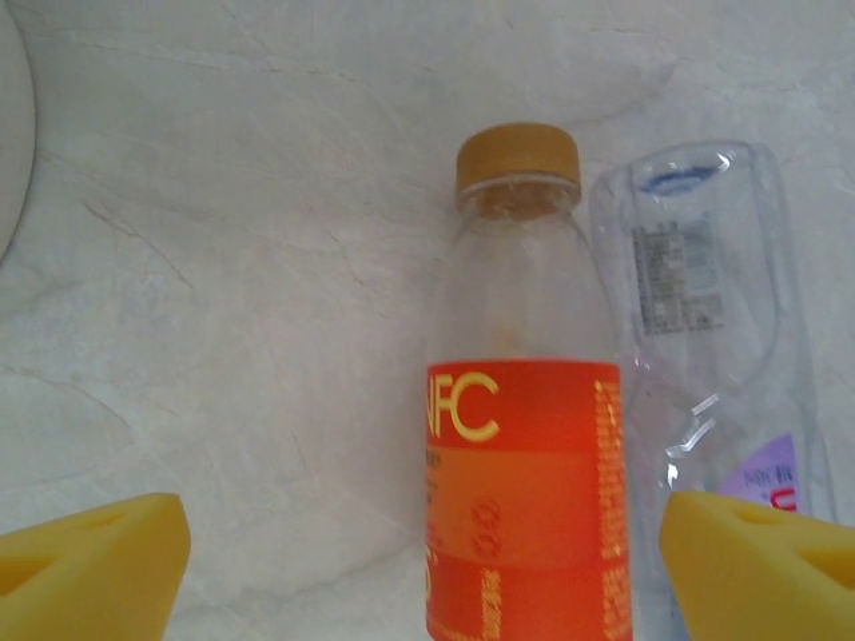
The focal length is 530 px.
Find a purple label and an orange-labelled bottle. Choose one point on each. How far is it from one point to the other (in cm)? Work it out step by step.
Purple label: pixel (764, 480), depth ≈ 13.6 cm
Orange-labelled bottle: pixel (527, 561), depth ≈ 12.9 cm
Gap in the image plane ≈ 6.6 cm
Depth gap = 13.6 - 12.9 = 0.7 cm
Straight-line distance = √(gap in the image plane² + depth gap²) = √(6.6² + 0.7²) = 6.6 cm
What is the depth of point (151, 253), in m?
0.19
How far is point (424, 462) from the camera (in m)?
0.19
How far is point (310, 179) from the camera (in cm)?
19.6
